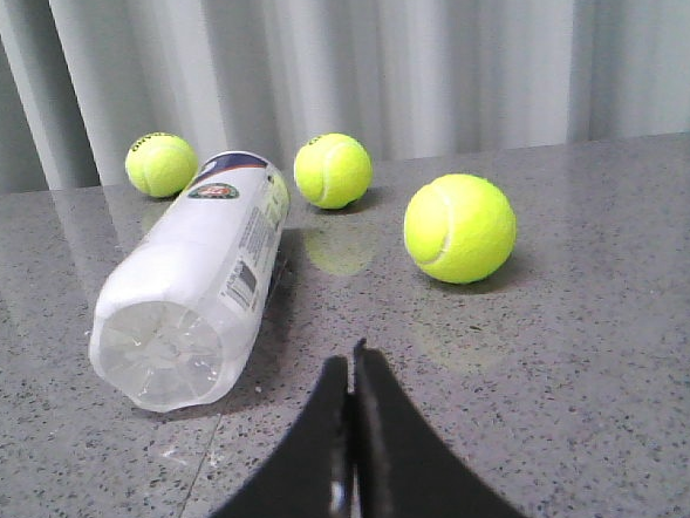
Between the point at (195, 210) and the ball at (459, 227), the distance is 5.8 inches.
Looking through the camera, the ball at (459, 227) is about 12.8 inches away.
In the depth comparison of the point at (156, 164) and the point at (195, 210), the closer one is the point at (195, 210).
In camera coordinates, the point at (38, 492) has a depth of 9.3 inches.
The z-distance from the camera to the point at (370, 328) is 12.6 inches.
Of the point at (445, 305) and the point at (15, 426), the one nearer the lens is the point at (15, 426).
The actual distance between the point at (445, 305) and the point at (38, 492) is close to 8.5 inches.
